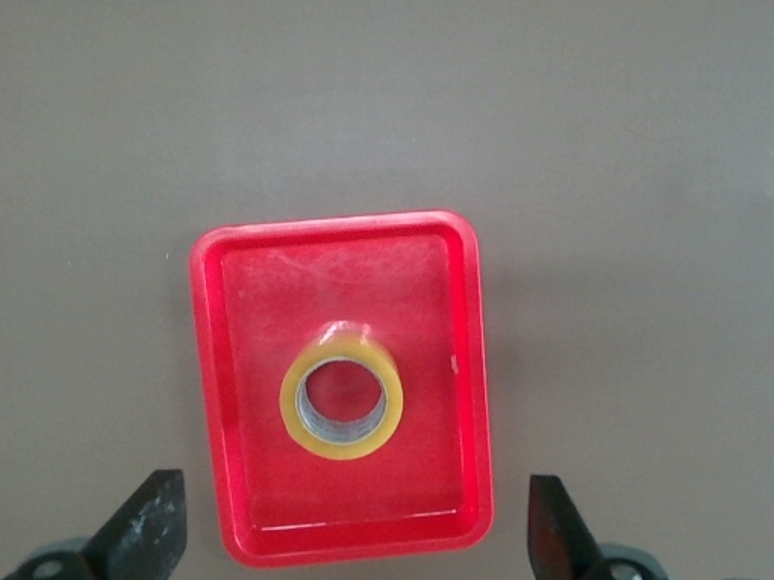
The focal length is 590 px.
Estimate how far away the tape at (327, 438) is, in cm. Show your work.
Real size ~ 12.0 cm
Edges: (341, 330), (341, 459)
Size in pixels = 459 - 330 = 129 px
Distance = focal length * real size / size in pixels = 590 * 12.0 / 129 = 54.9 cm
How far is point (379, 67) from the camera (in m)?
0.56
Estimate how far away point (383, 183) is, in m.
0.57
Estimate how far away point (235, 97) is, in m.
0.55
